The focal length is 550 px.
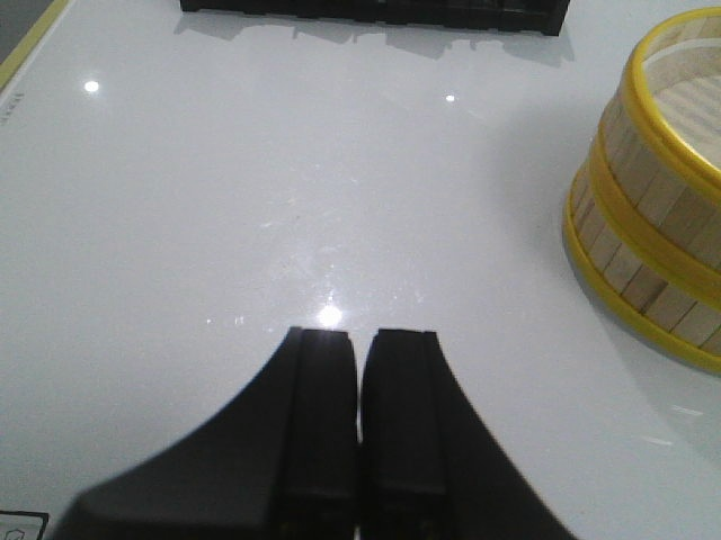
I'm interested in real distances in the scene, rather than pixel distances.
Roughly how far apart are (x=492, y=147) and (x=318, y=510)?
436 millimetres

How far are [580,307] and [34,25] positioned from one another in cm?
58.7

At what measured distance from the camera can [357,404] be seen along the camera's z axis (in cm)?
9.0

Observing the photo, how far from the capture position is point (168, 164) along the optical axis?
44.9 cm

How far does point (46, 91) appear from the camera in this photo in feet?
1.657

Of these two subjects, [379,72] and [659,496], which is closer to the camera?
[659,496]

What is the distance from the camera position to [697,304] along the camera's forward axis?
320mm

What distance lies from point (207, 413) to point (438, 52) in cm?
41.5

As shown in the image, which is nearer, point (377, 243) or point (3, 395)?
point (3, 395)

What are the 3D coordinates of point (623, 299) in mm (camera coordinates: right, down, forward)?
(170, 36, 360)

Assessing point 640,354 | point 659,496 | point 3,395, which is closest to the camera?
point 659,496

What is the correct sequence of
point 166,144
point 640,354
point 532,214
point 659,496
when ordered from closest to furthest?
point 659,496 < point 640,354 < point 532,214 < point 166,144

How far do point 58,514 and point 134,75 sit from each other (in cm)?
38.5

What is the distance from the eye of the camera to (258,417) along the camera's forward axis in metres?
0.081

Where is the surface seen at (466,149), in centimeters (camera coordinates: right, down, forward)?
(9.0, -8.2, 47.4)

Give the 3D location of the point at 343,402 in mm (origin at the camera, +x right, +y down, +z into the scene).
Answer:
(-3, 25, 89)

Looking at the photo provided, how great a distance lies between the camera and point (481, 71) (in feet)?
1.787

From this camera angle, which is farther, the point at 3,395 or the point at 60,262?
the point at 60,262

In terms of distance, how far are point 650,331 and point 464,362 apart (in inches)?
4.73

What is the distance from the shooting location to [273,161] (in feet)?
1.493

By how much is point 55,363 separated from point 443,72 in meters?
0.412

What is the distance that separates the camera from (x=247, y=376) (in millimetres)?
338

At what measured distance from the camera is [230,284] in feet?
1.242
